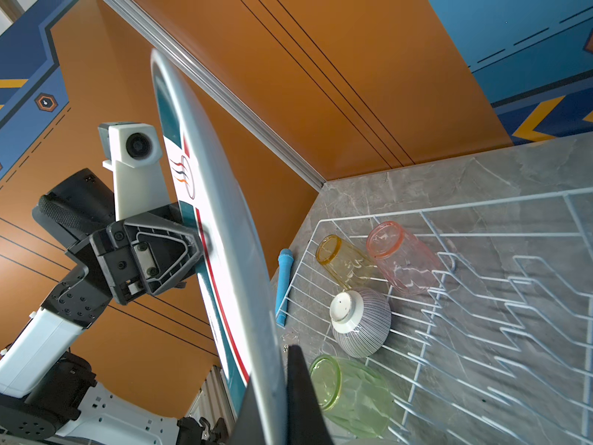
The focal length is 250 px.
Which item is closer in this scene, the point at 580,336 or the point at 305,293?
the point at 580,336

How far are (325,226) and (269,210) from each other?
0.799ft

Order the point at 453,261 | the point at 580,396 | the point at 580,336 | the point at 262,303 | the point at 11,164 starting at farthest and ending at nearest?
the point at 11,164
the point at 453,261
the point at 580,336
the point at 580,396
the point at 262,303

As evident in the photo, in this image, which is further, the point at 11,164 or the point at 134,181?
the point at 11,164

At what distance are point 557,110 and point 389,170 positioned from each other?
34.4 centimetres

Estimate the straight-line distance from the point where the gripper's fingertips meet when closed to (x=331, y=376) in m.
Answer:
0.279

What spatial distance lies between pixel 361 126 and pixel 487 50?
28.8 centimetres

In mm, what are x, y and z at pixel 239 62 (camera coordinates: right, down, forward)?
(-159, -414, 669)

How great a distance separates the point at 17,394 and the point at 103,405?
0.432 feet

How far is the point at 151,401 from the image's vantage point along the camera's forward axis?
774mm

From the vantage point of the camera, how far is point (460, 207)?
1.422 ft

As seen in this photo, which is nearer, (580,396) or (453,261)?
(580,396)

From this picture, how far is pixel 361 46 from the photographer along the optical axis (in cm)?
45.6

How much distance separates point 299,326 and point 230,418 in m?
0.280

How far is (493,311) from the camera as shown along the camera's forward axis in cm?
33.8

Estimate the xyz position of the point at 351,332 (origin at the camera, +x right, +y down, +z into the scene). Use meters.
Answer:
(0.085, 0.162, 0.405)

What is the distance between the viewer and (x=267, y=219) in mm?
914

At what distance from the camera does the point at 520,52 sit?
0.349m

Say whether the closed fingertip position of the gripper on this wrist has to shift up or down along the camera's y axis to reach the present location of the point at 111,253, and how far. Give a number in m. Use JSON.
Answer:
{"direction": "up", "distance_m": 0.024}

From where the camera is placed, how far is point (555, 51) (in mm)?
331

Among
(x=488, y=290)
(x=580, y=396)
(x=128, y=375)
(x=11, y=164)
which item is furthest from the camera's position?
(x=128, y=375)

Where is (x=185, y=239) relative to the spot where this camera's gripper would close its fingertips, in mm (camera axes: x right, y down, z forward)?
(-80, -36, 92)

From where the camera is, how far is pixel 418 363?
1.169 feet

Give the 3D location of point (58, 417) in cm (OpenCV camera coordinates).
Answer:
(-36.5, 27.9, 37.3)

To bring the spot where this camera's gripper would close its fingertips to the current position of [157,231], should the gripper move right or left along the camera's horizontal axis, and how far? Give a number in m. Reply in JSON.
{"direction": "left", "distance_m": 0.105}

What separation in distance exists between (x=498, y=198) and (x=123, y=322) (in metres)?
0.950

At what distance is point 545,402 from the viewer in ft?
0.874
